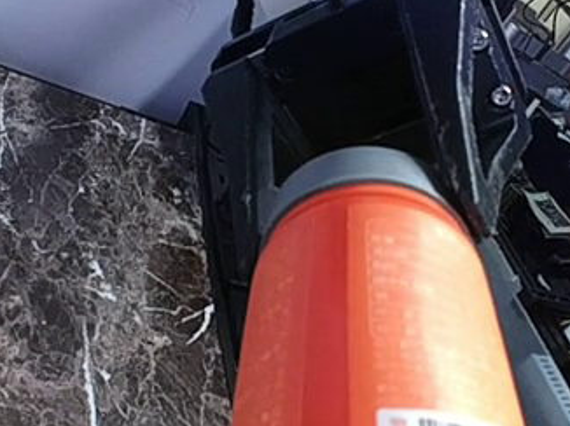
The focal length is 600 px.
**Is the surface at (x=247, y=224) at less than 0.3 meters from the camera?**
Yep

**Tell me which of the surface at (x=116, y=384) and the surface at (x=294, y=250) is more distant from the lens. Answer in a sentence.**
The surface at (x=116, y=384) is the farther one.

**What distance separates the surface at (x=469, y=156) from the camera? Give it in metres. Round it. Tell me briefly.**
0.13 meters.

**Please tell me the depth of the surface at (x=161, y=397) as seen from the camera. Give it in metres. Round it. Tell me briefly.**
Somewhere near 0.43 meters.

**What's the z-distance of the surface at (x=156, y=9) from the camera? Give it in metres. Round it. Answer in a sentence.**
That's 0.68 meters.

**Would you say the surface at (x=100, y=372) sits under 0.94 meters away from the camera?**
Yep

